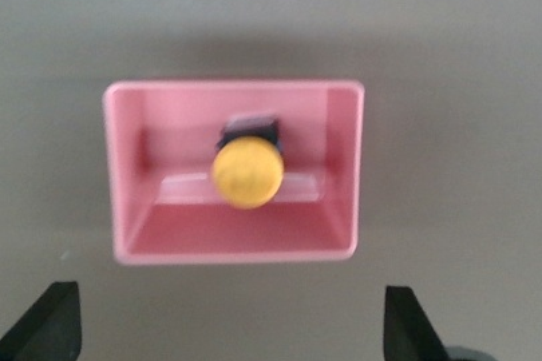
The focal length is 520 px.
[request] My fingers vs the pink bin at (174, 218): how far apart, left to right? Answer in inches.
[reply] left by 2.1 inches
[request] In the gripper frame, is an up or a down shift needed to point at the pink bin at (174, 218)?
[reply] down
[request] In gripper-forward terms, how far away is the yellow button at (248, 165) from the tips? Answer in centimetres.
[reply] about 12.4 centimetres
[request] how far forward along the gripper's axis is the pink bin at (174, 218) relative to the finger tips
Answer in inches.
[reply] about 7.4 inches
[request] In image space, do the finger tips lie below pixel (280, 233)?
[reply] yes
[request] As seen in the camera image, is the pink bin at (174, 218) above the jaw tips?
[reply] yes
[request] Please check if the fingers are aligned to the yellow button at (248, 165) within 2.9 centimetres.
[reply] yes
